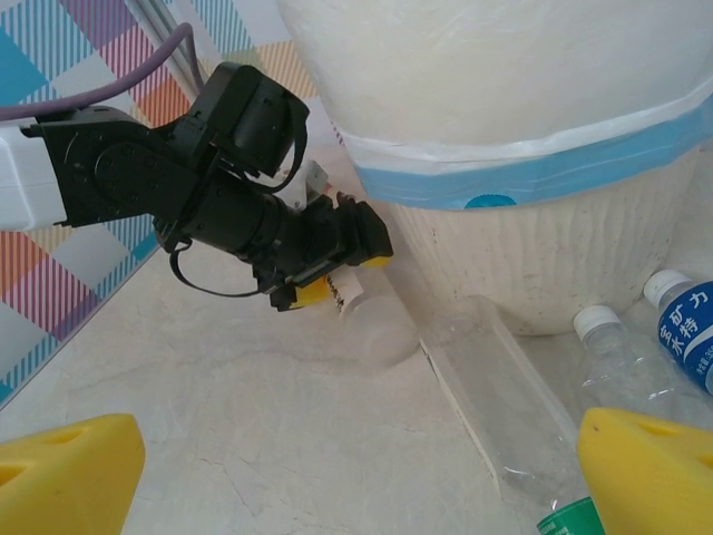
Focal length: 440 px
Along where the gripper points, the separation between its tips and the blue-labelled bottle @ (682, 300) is 0.182 meters.
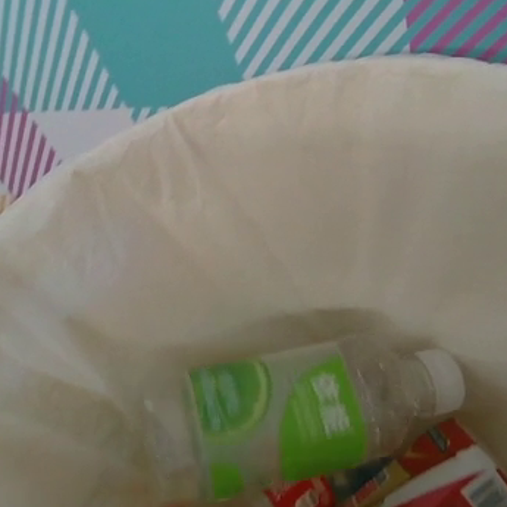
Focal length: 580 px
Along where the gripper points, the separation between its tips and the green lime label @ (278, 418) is 0.129 meters.
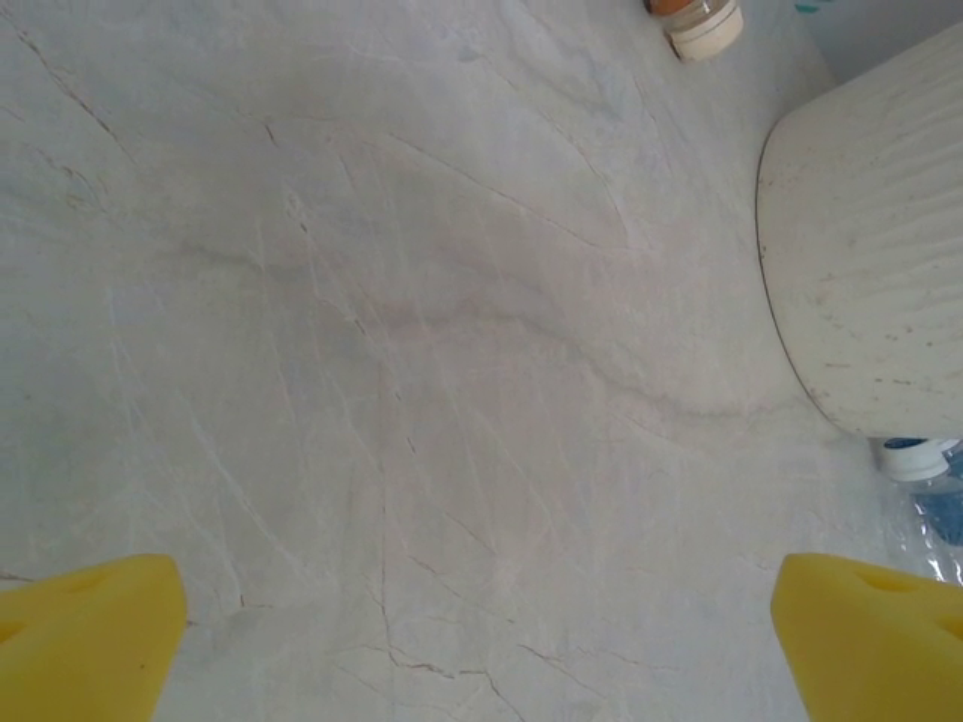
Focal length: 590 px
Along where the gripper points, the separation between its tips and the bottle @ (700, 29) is 0.255 meters.
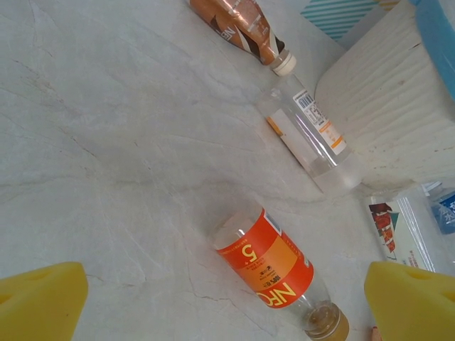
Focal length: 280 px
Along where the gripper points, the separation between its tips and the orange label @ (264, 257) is 0.108 meters.
